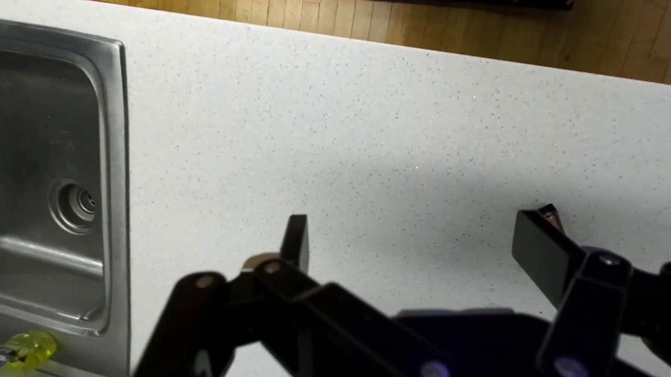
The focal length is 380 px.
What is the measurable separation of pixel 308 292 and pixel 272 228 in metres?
0.433

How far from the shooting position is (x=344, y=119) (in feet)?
1.513

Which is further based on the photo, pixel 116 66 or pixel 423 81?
pixel 116 66

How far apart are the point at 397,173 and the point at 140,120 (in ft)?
1.146

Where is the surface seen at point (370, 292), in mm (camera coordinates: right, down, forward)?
(43, 146, 516)

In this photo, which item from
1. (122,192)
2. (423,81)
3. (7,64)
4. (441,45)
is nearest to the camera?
(423,81)

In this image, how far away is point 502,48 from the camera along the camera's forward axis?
119.5cm

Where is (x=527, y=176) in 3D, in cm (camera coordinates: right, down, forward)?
(21.5, -0.9, 43.7)

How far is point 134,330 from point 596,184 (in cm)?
68.7

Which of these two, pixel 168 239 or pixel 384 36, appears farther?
pixel 384 36

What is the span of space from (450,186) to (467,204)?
30 millimetres

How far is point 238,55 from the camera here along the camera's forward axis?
0.467m

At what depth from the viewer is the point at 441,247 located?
48.0cm

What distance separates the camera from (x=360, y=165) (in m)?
0.472

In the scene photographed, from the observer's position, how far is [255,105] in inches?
18.85

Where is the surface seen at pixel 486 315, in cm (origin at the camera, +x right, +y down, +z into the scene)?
(3.6, 3.2, 9.2)

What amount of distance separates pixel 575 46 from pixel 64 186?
4.496 feet

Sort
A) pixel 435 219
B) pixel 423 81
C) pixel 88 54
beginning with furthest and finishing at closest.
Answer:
1. pixel 88 54
2. pixel 435 219
3. pixel 423 81

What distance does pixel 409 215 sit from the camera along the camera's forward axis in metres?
0.477

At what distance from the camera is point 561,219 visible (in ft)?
1.452

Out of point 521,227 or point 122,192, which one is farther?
point 122,192

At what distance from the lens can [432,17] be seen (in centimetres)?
120.9

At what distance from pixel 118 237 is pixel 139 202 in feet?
0.238
